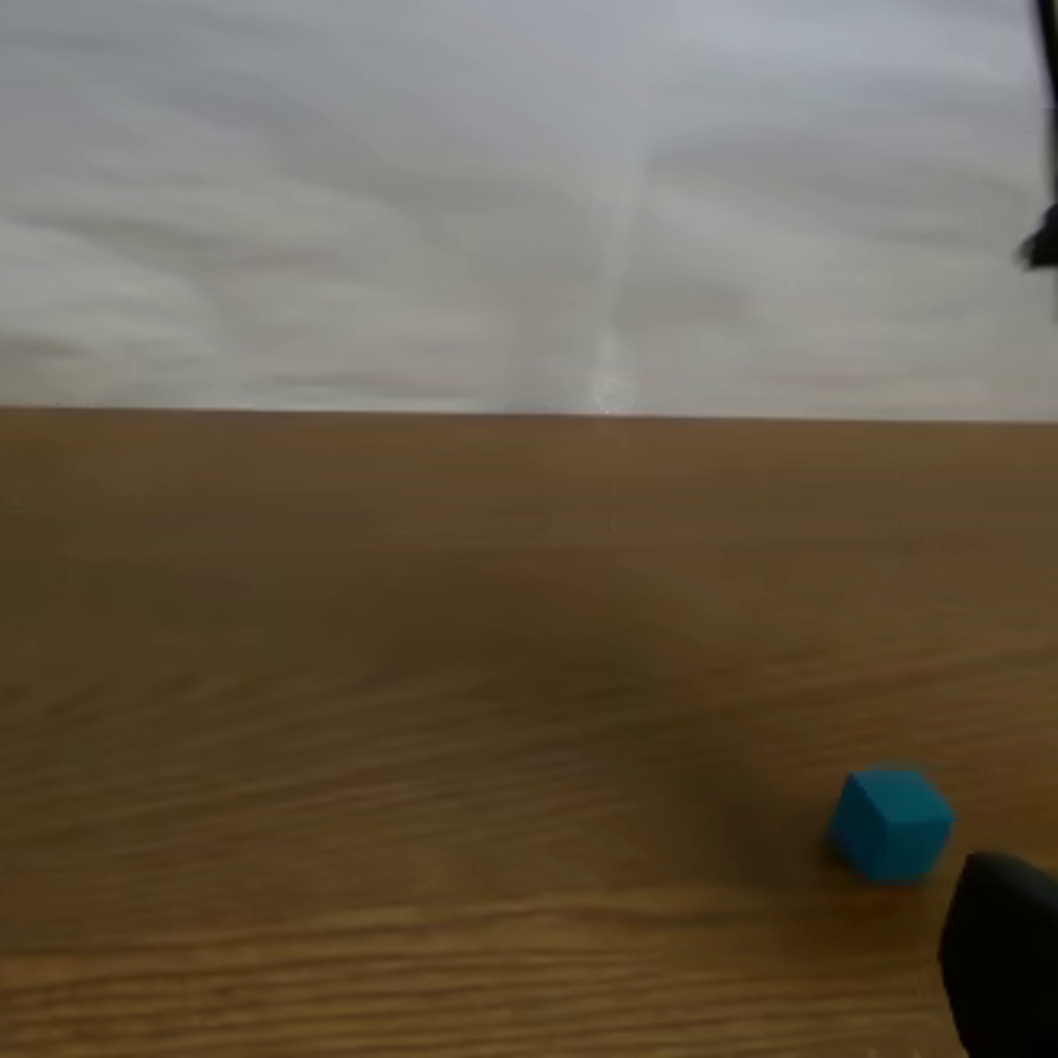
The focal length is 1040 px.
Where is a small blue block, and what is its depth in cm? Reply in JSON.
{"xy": [893, 817], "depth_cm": 34.0}
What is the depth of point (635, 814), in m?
0.37
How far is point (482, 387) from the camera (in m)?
0.67
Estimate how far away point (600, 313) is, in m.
0.65
